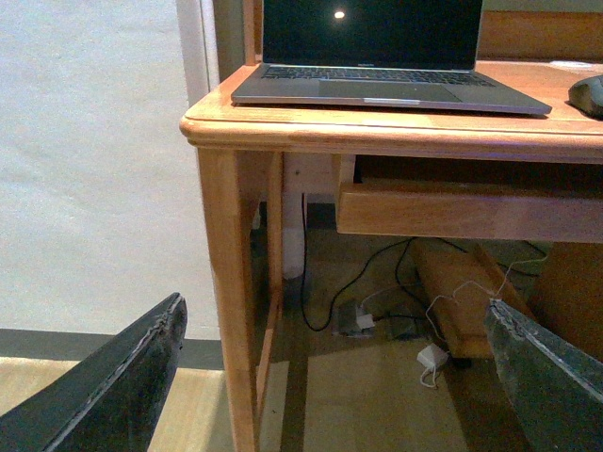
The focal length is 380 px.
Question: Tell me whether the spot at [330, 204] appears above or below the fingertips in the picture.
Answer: The spot at [330, 204] appears above the fingertips in the picture.

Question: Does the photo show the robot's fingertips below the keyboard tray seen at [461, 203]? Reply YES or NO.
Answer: YES.

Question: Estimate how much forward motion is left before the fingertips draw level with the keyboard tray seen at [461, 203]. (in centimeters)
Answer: Roughly 23.6cm ahead of the tips.

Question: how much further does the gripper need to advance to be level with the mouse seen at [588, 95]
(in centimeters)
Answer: Approximately 30.8cm.

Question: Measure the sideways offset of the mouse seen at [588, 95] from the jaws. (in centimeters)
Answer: Something like 27.6cm right.

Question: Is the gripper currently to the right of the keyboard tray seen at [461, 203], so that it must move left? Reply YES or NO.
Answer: NO

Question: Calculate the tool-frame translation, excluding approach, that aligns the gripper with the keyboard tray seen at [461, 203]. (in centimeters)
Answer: Go 14.0cm right and 8.2cm down.

